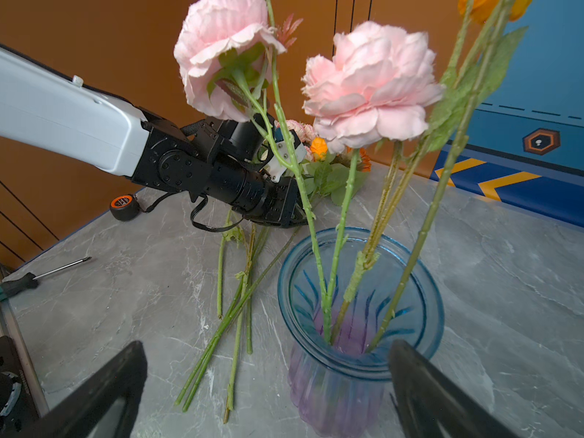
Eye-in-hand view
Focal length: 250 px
the yellow rose stem at (473, 93) relative to gripper (millimetres; positive means right and up and forward)	[115, 81, 84]
